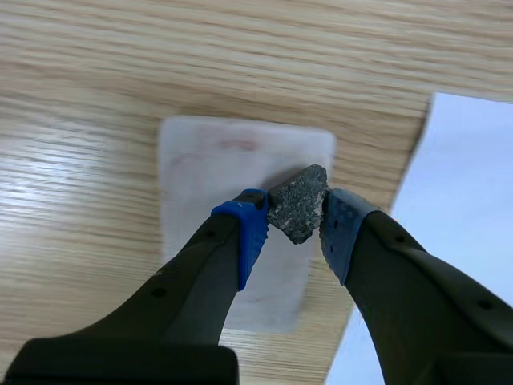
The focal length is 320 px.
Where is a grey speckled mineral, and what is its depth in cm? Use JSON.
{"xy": [298, 203], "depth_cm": 12.9}
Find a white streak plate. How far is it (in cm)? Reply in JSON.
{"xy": [210, 168], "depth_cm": 12.0}
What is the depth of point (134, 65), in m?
0.114
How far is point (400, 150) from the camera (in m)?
0.128
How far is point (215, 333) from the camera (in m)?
0.099
